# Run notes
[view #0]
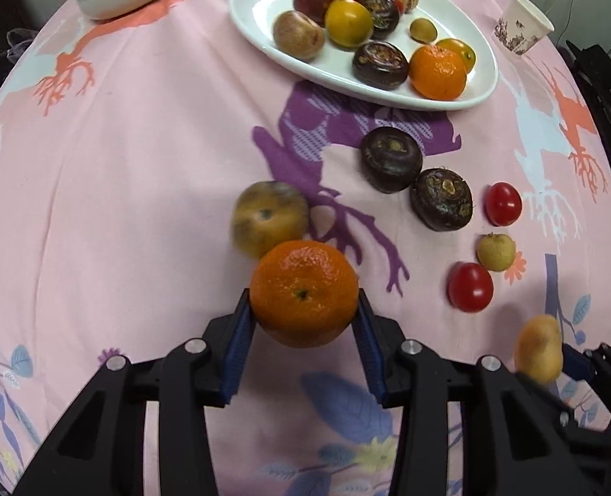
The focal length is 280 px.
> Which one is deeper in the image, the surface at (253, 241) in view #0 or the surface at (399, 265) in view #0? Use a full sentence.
Comparing how far the surface at (399, 265) in view #0 and the surface at (253, 241) in view #0 are from the camera, the farther is the surface at (399, 265) in view #0.
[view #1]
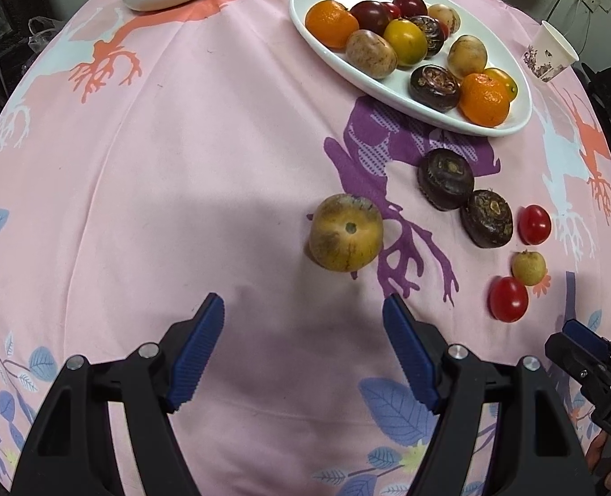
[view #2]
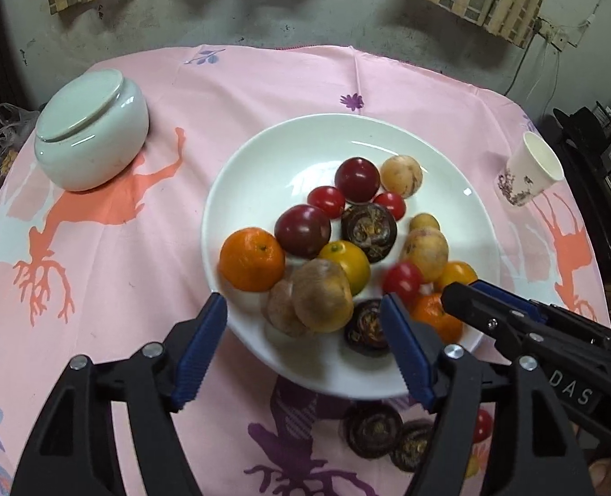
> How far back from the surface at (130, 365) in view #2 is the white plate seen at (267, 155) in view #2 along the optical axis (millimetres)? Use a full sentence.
The depth gap between the surface at (130, 365) in view #2 and the farther white plate seen at (267, 155) in view #2 is 169 mm.
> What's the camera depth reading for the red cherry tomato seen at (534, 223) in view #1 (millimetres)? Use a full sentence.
The camera's distance to the red cherry tomato seen at (534, 223) in view #1 comes out to 161 mm.
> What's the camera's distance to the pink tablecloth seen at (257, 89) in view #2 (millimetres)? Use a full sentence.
From the look of it, the pink tablecloth seen at (257, 89) in view #2 is 287 mm from the camera.
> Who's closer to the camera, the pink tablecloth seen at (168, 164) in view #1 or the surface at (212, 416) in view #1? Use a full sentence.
From the camera's viewpoint, the closer of the pink tablecloth seen at (168, 164) in view #1 and the surface at (212, 416) in view #1 is the surface at (212, 416) in view #1.
